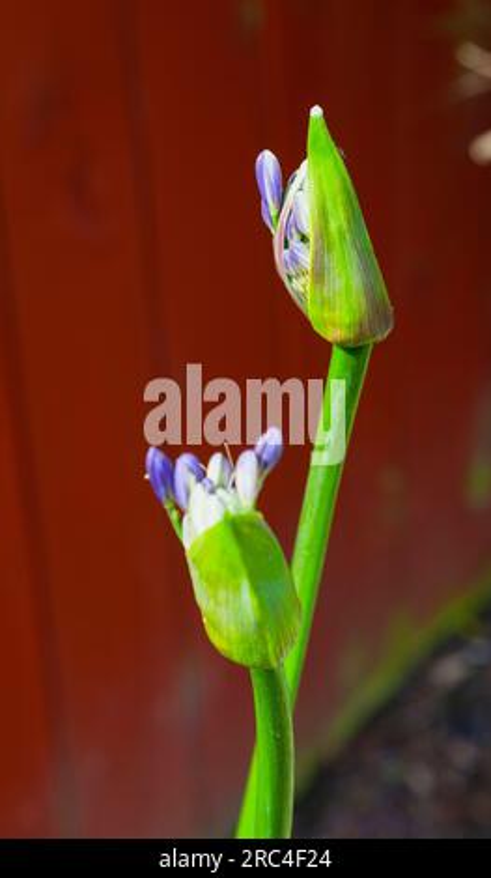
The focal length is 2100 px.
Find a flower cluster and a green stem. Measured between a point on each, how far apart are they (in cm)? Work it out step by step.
Flower cluster: pixel (211, 482), depth ≈ 47.1 cm
Green stem: pixel (312, 537), depth ≈ 47.3 cm
Difference in the image plane ≈ 2.6 cm
Depth difference = 47.3 - 47.1 = 0.2 cm
Total distance = sqrt(difference in the image plane^2 + depth difference^2) = sqrt(2.6^2 + 0.2^2) = 2.6 cm
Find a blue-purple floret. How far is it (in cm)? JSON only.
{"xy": [269, 187], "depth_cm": 47.3}
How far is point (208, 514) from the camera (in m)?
0.455
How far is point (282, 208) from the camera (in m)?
0.468
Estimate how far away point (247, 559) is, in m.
0.446
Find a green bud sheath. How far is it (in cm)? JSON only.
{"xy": [340, 251], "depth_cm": 45.1}
